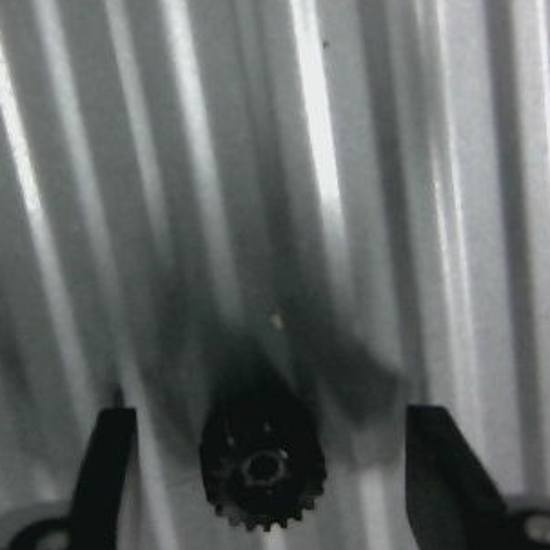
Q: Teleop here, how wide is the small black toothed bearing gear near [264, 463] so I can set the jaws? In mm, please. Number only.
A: 21
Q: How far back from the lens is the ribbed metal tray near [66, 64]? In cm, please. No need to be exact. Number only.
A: 14
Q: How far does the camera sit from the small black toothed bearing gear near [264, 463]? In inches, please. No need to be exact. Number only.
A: 6
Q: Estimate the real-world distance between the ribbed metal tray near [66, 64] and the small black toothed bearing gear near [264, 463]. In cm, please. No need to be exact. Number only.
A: 8
